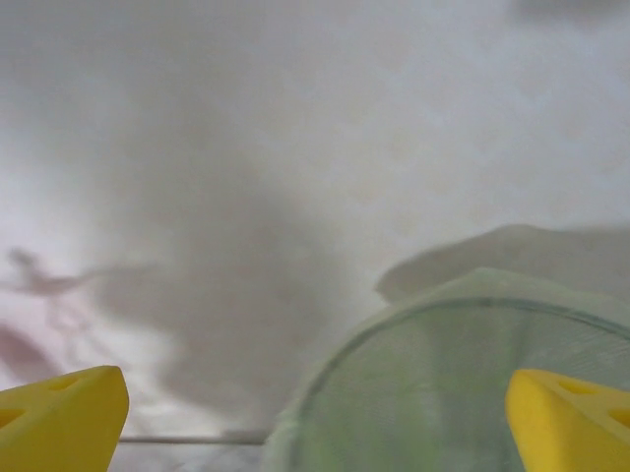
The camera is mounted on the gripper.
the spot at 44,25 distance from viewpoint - 28.3 cm
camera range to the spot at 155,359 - 48.2 cm
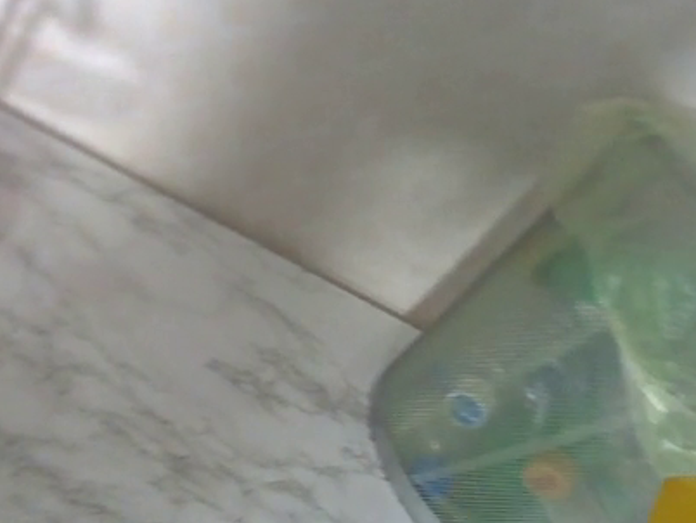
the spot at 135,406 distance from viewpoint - 38.0 cm
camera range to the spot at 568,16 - 52.1 cm
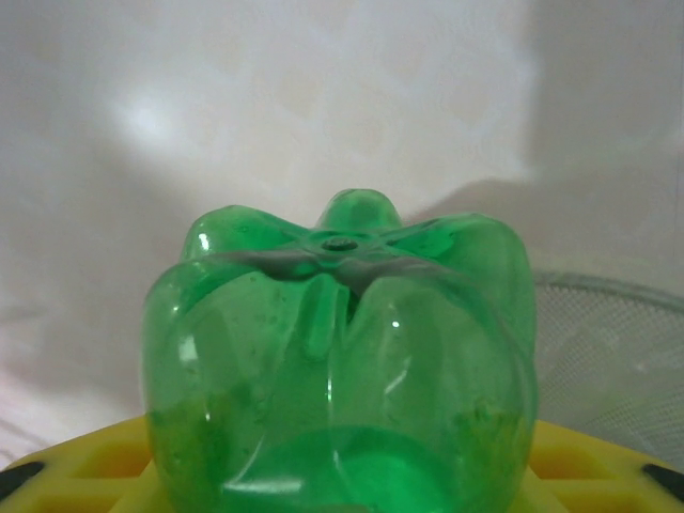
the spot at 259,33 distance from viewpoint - 22.8 cm
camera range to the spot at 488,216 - 28.5 cm
